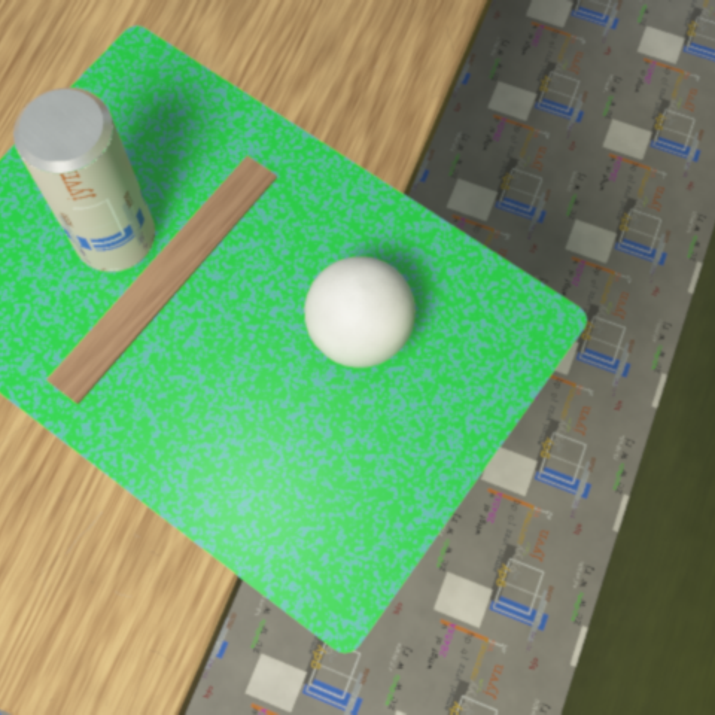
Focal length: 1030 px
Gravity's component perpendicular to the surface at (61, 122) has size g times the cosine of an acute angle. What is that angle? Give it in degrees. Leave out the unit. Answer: 0
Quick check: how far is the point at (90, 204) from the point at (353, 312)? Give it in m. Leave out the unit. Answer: 0.16
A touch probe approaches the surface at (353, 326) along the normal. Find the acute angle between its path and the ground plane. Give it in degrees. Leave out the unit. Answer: 52
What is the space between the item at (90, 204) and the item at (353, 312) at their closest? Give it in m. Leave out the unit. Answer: 0.11
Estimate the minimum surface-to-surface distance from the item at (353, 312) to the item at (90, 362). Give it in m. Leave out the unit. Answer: 0.08
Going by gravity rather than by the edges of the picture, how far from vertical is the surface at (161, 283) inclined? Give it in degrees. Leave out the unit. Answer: 90
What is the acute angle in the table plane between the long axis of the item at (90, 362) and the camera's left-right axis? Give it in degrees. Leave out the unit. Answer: 53
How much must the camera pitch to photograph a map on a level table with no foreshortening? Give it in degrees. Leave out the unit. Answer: 20
